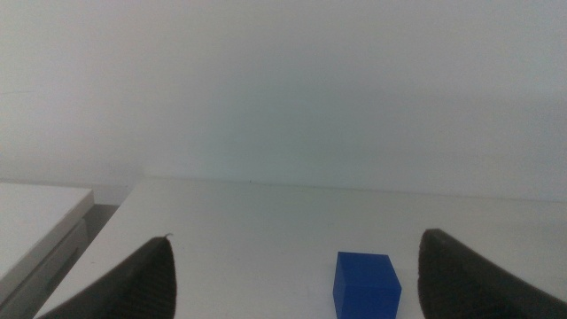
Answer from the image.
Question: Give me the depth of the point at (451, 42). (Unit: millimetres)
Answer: 567 mm.

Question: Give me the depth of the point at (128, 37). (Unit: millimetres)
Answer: 568 mm.

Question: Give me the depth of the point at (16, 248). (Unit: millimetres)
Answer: 452 mm.

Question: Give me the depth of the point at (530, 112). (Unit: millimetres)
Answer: 604 mm.

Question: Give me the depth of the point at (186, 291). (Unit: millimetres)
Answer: 406 mm.

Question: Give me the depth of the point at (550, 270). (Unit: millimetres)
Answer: 486 mm.

